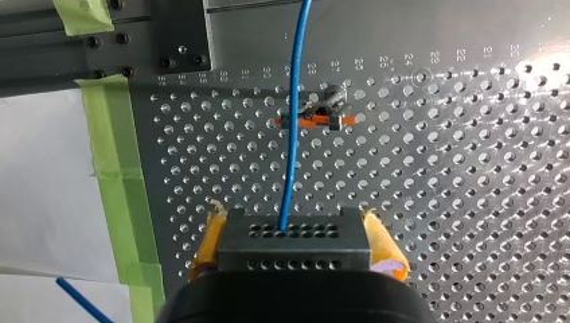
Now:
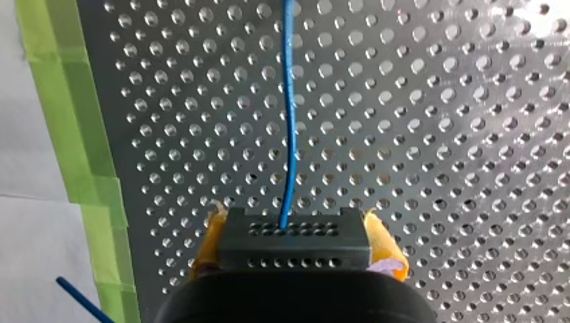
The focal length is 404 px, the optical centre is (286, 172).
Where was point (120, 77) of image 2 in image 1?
[166, 190]
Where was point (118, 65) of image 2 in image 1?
[166, 181]
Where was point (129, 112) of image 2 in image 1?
[172, 215]
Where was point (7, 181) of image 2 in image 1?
[70, 266]
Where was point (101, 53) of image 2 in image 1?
[153, 173]
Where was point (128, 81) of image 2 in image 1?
[172, 192]
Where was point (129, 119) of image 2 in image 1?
[171, 219]
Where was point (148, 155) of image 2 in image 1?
[185, 246]
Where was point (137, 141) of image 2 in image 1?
[177, 236]
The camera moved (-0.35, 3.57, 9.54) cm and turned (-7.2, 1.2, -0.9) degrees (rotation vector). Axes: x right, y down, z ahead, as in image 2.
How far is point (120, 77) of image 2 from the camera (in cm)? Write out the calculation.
In image 1: (166, 190)
Lens distortion: small
Without the rotation = (166, 190) rotated by (7.2, -1.2, 0.9) degrees = (157, 137)
Parallax in y = 137 - 77 = 60 px
Pixels from centre = 137 - 172 = -35 px
Depth = (focal length · move down - pixels from centre · move ahead) / parallax = (404 · 3.57 - (-35) · 9.54) / 60 = (1442.28 - (-333.9)) / 60 = 1776.18 / 60 = 29.6 cm
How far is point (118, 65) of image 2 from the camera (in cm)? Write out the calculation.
In image 1: (166, 181)
Lens distortion: small
Without the rotation = (166, 181) rotated by (7.2, -1.2, 0.9) degrees = (156, 128)
Parallax in y = 128 - 65 = 63 px
Pixels from centre = 128 - 172 = -44 px
Depth = (focal length · move down - pixels from centre · move ahead) / parallax = (404 · 3.57 - (-44) · 9.54) / 63 = (1442.28 - (-419.76)) / 63 = 1862.04 / 63 = 29.6 cm
